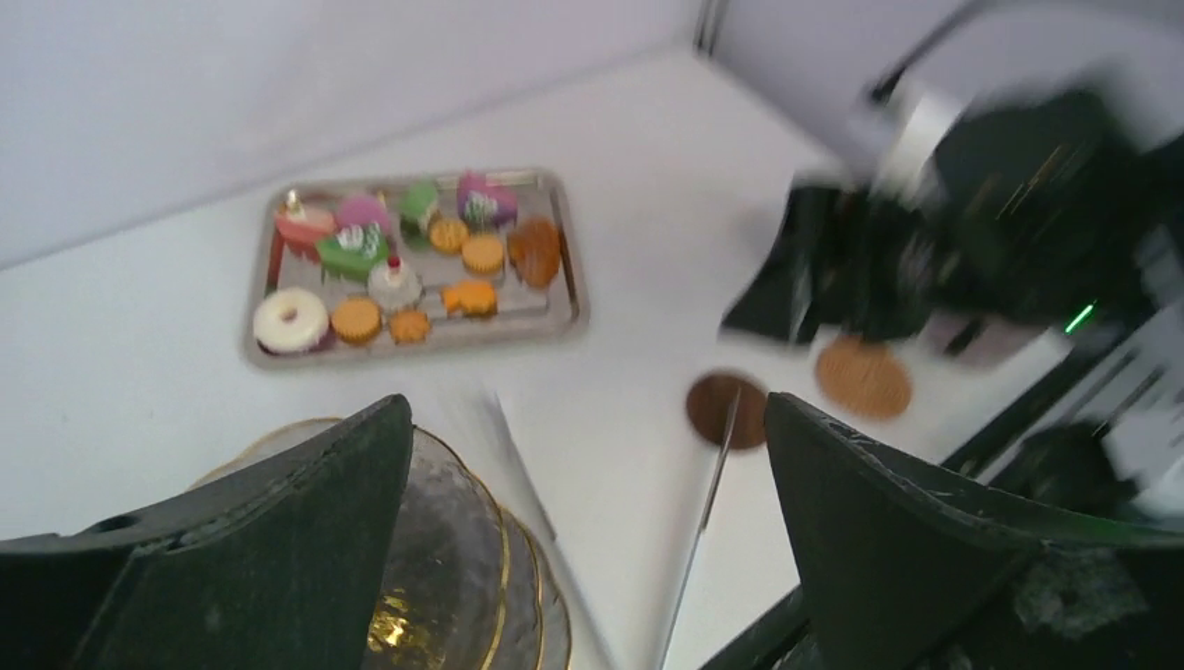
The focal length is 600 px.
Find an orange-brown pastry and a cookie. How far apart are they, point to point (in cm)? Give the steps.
Orange-brown pastry: pixel (471, 296), depth ≈ 64.2 cm
Cookie: pixel (860, 376), depth ≈ 63.3 cm
Gap in the image plane ≈ 42.2 cm
Depth gap = 64.2 − 63.3 = 0.9 cm
Total distance = √(gap in the image plane² + depth gap²) = √(42.2² + 0.9²) = 42.2 cm
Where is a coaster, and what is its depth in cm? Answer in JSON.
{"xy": [712, 391], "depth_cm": 61.0}
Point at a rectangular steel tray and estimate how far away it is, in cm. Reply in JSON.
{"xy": [541, 314], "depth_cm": 65.1}
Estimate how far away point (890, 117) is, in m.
0.341
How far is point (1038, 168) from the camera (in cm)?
23.0
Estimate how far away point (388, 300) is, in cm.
62.4
